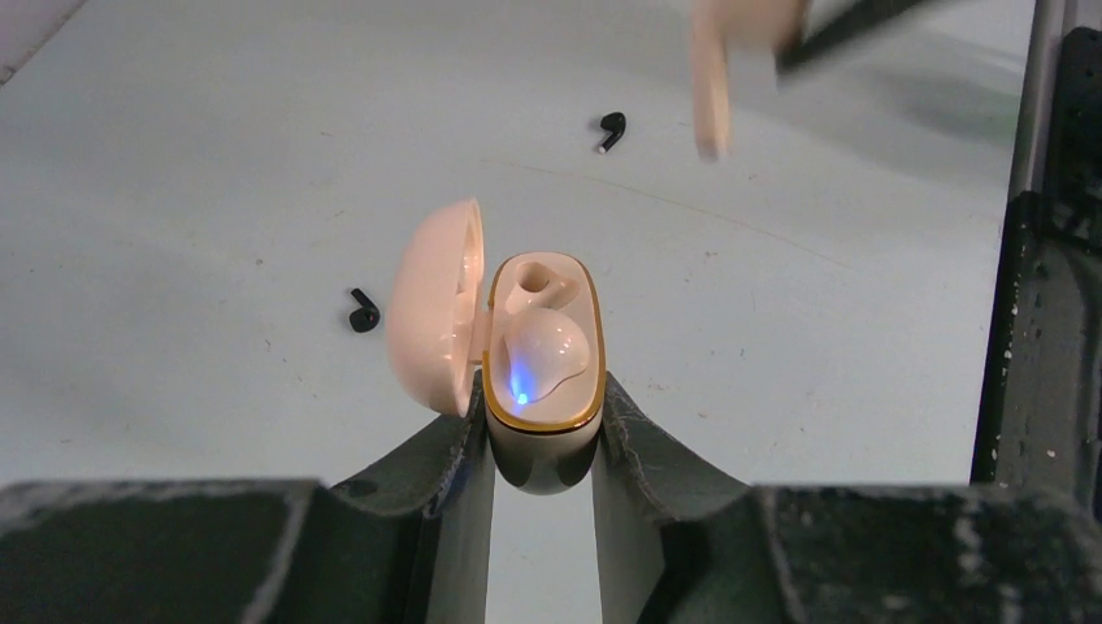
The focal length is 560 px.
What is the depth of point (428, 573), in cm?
6.6
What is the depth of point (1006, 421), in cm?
33.3
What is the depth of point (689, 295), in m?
0.360
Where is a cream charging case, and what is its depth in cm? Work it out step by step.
Pixel: (529, 337)
Edges: (394, 283), (602, 406)
Apparent size = √((602 − 394)² + (406 − 283)²) = 242 px
Actual size ≈ 4.2 cm
Depth = focal length × actual size ÷ apparent size = 560 × 4.2 ÷ 242 = 9.7 cm
